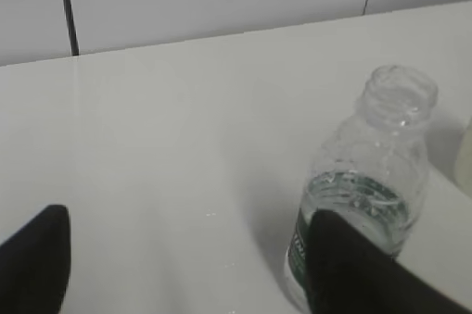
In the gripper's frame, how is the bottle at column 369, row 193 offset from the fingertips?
right: 8.6 cm, down: 4.4 cm, forward: 9.1 cm
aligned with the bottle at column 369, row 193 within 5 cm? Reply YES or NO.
NO
